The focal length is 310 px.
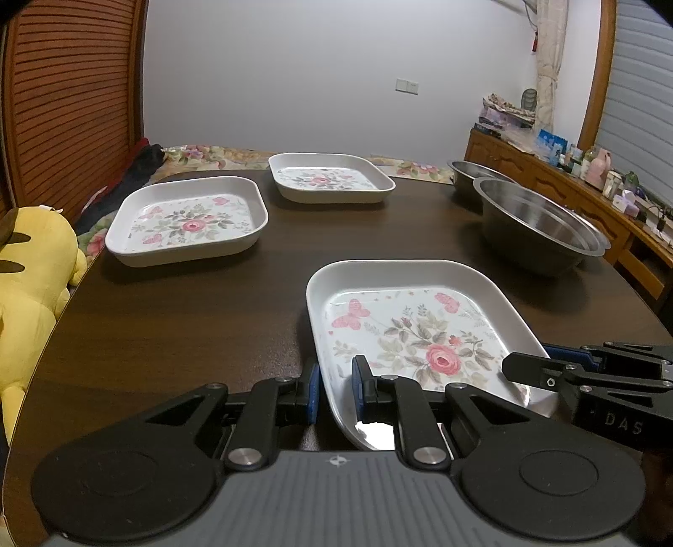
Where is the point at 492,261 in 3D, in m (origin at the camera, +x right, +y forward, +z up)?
(0.159, 0.300, 0.033)

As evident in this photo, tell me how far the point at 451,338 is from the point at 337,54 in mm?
2146

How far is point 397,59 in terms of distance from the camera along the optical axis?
1693 mm

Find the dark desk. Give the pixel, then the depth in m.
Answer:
(189, 303), 0.197 m

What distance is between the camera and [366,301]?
0.215 meters

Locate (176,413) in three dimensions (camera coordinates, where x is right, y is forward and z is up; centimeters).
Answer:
(-4.6, 7.5, -3.4)

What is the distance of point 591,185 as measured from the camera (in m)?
1.280

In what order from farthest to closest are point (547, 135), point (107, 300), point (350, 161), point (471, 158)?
point (471, 158), point (547, 135), point (350, 161), point (107, 300)

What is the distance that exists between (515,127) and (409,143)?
2.729 ft

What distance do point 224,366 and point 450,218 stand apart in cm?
32.0

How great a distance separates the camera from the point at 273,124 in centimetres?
188.1

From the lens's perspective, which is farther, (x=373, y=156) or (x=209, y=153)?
(x=373, y=156)

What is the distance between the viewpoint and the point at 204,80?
61.83 inches

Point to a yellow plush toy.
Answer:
(30,269)

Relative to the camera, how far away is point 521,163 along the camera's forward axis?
1583 millimetres

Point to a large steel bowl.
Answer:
[538,227]

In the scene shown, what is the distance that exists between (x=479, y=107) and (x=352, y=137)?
105.2 centimetres

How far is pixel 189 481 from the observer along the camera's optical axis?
0.157 ft

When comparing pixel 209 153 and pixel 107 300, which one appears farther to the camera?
pixel 209 153

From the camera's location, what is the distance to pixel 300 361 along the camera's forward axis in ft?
0.563
